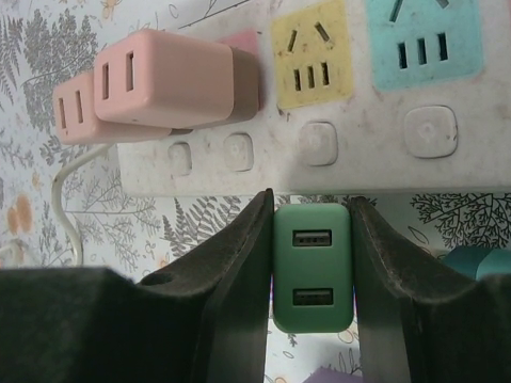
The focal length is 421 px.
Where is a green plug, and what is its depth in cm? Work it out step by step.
Position in the image: (312, 266)
Edge pixels: (313, 204), (313, 333)
Apparent size = 333 - 204 = 129 px
Actual size ≈ 4.0 cm
Distance from the camera = focal length * actual size / apparent size = 421 * 4.0 / 129 = 13.1 cm
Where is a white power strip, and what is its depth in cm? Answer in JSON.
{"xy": [488, 138], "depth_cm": 11.3}
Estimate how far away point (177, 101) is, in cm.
13.3
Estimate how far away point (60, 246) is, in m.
0.377
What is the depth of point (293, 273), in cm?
13.1
